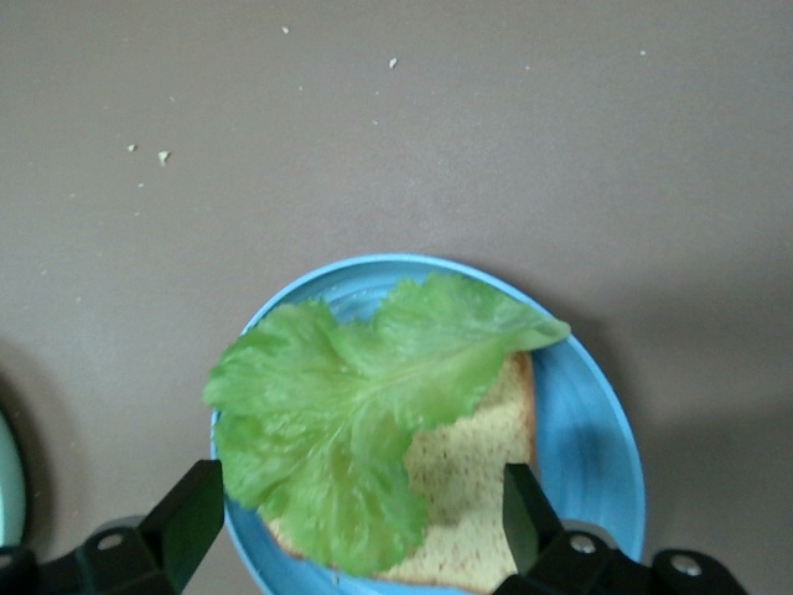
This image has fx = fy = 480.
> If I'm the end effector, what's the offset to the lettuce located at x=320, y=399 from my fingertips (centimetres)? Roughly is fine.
left 2 cm, up 1 cm and forward 4 cm
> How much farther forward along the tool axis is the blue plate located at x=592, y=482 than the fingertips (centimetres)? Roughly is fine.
3 cm
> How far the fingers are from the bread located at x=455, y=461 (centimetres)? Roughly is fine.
5 cm
